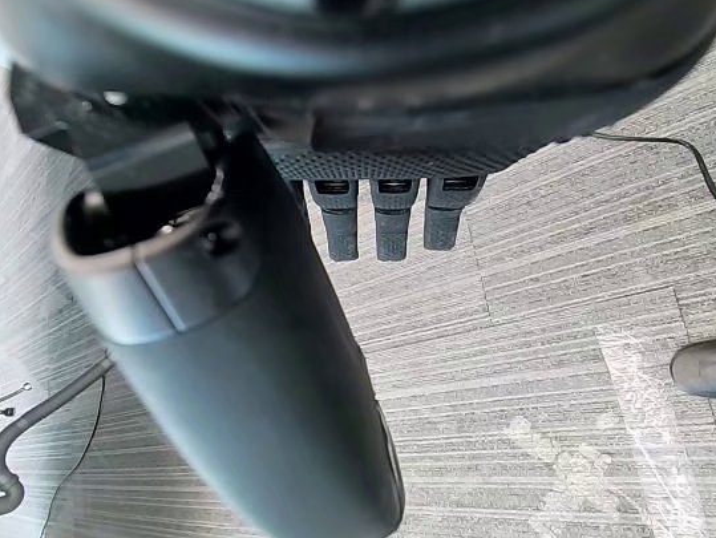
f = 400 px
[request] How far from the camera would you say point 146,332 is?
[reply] 44 mm.
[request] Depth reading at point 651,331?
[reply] 517 mm.
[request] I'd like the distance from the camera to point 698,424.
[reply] 476 mm.
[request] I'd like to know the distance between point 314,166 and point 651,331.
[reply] 592 mm.
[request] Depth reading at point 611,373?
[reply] 538 mm.
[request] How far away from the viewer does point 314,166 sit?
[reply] 88 mm.
